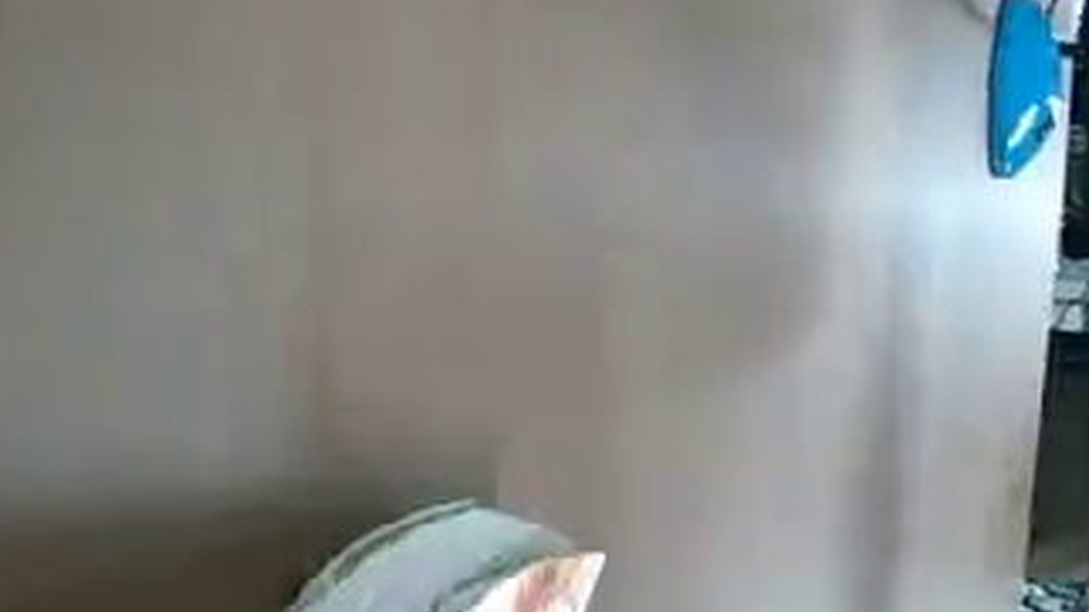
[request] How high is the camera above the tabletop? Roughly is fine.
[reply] 0.16 m.
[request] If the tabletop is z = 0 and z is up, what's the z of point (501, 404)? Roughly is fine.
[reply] 0.00 m.
